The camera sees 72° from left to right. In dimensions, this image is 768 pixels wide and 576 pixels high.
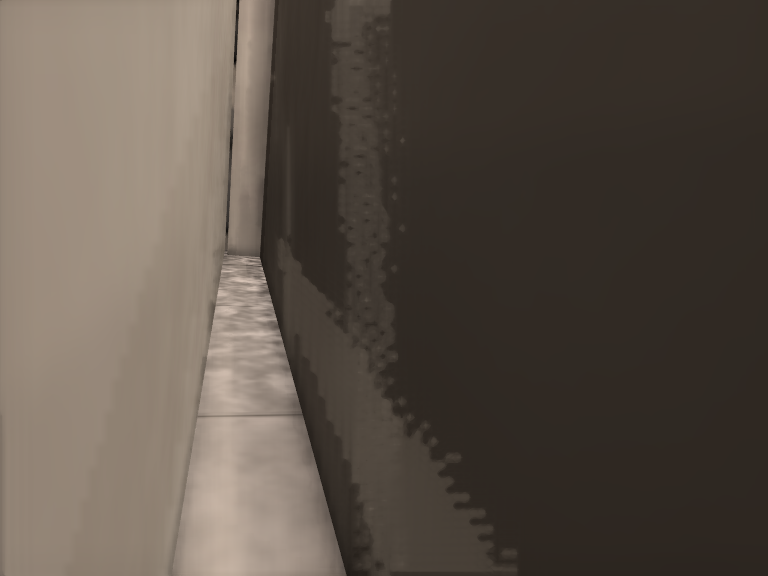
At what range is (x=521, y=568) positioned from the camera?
0.150m

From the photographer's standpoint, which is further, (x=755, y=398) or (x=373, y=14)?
(x=373, y=14)

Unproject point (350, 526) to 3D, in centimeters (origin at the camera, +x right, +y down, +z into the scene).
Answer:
(-2.2, 15.6, 34.7)

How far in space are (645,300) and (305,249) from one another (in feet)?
1.784

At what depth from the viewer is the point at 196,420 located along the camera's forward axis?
0.541 metres

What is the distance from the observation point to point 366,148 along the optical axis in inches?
13.98

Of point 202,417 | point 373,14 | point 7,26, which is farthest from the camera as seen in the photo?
point 202,417

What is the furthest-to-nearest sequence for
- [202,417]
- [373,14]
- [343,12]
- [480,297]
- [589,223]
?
[202,417] > [343,12] > [373,14] > [480,297] > [589,223]

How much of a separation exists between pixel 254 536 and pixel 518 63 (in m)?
0.355

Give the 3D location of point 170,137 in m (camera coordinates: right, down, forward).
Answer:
(-0.090, -0.064, 0.224)

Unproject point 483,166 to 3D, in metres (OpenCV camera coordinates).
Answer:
(0.035, -0.042, 0.185)

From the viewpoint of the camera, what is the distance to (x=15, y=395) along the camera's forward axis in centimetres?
7.3

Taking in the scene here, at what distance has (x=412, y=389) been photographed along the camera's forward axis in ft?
0.802

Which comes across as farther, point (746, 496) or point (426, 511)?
point (426, 511)

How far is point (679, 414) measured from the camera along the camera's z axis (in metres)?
0.100

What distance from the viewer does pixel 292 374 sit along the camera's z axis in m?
0.696

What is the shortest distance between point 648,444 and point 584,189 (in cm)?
6.1

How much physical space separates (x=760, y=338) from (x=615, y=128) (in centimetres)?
5.7

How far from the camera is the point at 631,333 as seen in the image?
11.3cm

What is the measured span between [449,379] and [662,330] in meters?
0.107

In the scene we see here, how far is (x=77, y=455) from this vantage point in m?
0.105

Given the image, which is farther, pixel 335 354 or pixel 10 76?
pixel 335 354

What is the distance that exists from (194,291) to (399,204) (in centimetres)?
21.5
